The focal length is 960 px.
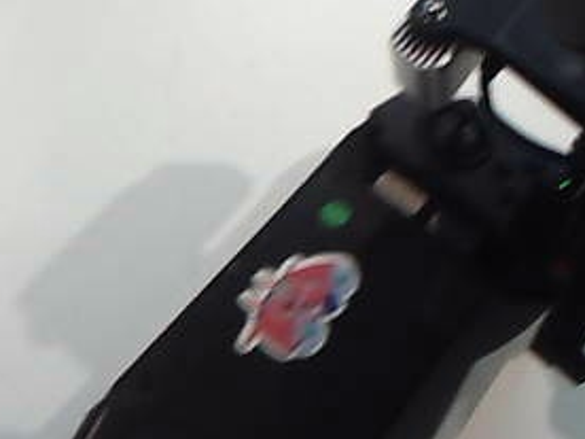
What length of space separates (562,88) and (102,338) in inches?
7.30

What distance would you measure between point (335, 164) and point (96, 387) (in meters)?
0.120

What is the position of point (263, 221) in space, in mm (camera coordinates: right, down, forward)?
(-11, 1, 388)

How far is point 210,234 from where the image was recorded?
381 millimetres

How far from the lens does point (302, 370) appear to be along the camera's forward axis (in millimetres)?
334

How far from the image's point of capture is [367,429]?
33.4cm

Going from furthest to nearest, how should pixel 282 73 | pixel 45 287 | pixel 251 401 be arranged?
pixel 282 73 > pixel 45 287 > pixel 251 401

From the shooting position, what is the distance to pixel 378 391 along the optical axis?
0.334 metres

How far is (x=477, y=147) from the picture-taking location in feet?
1.224

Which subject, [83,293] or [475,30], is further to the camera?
[83,293]

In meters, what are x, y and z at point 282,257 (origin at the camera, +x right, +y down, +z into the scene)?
(-0.003, 0.014, 0.353)

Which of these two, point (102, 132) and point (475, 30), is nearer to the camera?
point (475, 30)

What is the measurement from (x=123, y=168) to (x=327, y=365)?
0.117 meters

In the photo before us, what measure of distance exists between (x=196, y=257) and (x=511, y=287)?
12.2cm

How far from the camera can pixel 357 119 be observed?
417 mm

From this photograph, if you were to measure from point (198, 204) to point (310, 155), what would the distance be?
53 millimetres

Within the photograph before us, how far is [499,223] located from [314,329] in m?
0.081

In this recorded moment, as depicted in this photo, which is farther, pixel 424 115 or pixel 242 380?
pixel 424 115

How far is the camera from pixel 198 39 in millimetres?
419

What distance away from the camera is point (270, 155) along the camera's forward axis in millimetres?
401

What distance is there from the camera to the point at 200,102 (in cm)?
40.6

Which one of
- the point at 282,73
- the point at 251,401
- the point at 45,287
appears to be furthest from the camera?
the point at 282,73

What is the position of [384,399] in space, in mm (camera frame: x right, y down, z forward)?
(32, 62, 335)
